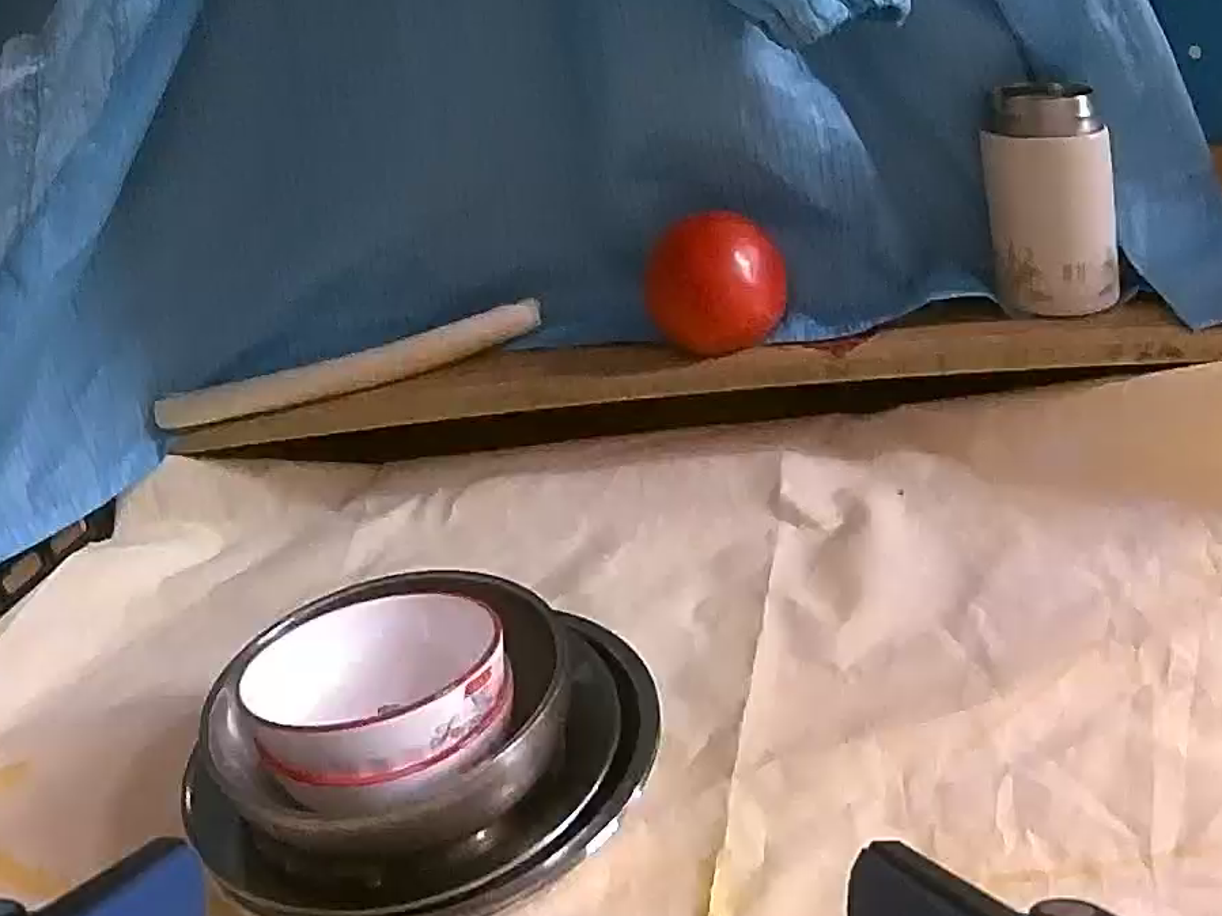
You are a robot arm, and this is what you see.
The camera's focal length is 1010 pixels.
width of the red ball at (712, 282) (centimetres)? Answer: 6.9 centimetres
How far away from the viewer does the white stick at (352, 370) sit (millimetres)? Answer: 554 millimetres
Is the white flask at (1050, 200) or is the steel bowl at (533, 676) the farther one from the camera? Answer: The white flask
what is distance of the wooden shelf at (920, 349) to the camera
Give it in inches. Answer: 17.1 inches
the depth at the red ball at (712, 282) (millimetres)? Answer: 453 millimetres
